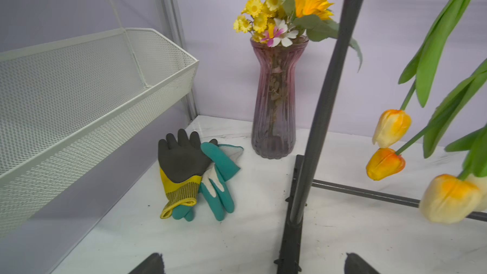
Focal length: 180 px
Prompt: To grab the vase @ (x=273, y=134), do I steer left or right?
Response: Going by the photo, right.

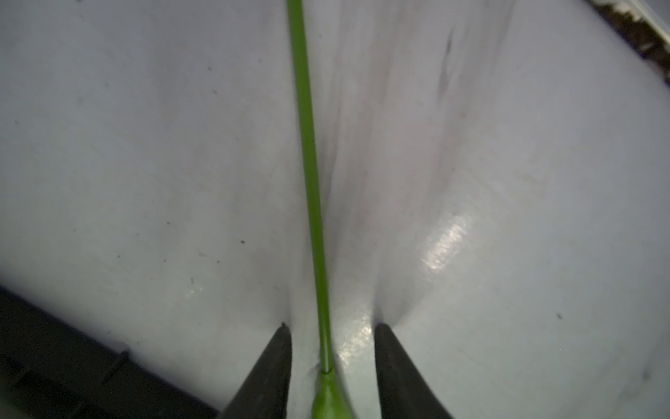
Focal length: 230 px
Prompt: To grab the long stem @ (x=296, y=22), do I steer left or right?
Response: Going by the photo, left.

